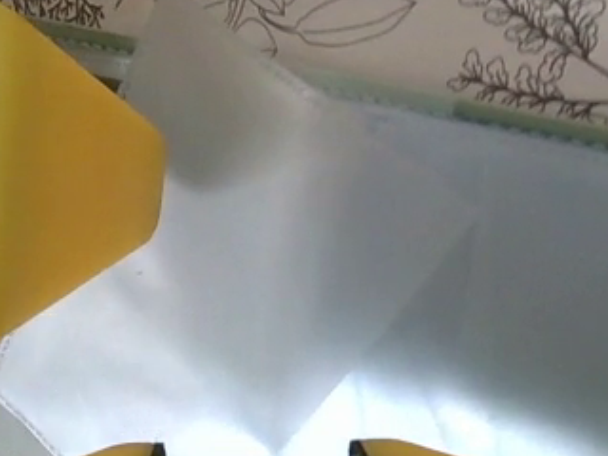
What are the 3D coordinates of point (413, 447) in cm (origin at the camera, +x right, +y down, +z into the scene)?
(1.2, 2.5, 8.8)

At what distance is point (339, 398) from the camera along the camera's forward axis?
130 mm

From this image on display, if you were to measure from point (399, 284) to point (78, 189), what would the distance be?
0.059 m

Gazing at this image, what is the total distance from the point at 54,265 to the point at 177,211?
2.16 inches

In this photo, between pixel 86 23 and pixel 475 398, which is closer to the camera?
pixel 475 398

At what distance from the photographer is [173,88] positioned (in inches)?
5.26

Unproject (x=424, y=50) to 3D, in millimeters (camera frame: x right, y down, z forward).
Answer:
(20, -29, 123)

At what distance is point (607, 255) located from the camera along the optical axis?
11.3cm

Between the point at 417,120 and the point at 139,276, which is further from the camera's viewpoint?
the point at 139,276

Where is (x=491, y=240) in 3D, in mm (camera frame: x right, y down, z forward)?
(29, 2, 118)

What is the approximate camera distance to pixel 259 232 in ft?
0.430

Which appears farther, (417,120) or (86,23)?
(86,23)

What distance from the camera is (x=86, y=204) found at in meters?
0.085

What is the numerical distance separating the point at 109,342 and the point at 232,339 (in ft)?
0.087

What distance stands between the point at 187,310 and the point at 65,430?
0.041 metres

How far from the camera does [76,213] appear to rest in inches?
3.28

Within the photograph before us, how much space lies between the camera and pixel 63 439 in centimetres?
15.2

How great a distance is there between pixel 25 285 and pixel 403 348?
0.068 m

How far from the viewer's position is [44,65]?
7.4 centimetres

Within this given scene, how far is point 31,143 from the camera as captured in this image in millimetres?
73

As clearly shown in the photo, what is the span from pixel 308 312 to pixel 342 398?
1.6cm
